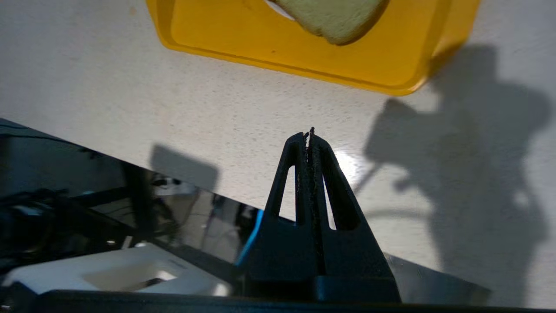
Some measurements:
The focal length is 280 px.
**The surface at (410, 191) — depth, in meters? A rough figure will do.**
about 0.33 meters

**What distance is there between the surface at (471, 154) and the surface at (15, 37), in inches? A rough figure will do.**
about 32 inches

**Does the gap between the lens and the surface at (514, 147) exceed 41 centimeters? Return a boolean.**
false

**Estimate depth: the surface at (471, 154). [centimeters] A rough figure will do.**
about 31 centimeters

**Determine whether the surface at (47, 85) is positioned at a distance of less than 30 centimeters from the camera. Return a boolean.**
false

